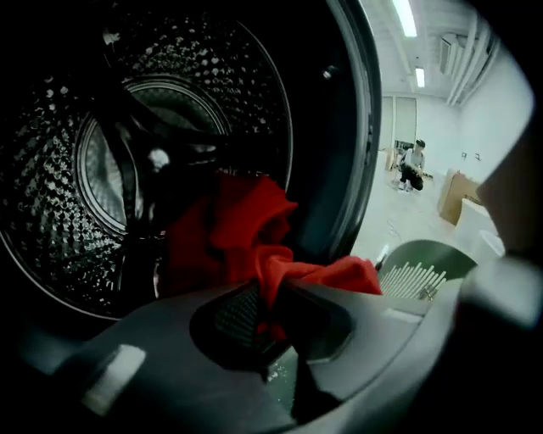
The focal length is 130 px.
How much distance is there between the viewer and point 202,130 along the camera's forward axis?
356 millimetres

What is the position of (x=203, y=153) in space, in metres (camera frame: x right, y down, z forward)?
(-0.226, -0.214, 0.390)

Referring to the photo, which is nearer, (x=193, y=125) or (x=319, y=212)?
(x=319, y=212)

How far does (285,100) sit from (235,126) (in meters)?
0.317

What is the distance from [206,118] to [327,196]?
474 millimetres

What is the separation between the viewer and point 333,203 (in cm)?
12.7

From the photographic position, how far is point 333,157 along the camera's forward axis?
11.7 centimetres

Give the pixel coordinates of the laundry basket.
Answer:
(424,269)

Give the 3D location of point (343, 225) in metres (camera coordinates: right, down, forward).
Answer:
(0.086, 0.013, 0.136)

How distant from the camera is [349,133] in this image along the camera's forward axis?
95 millimetres

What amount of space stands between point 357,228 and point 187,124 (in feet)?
1.718

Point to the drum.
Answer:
[92,169]

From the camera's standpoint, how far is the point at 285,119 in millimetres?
142

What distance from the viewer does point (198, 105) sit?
317 millimetres

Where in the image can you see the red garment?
(242,229)

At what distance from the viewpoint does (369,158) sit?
0.453ft

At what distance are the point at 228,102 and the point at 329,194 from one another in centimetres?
40.8

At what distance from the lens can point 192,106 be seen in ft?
1.005

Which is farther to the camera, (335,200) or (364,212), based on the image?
(364,212)
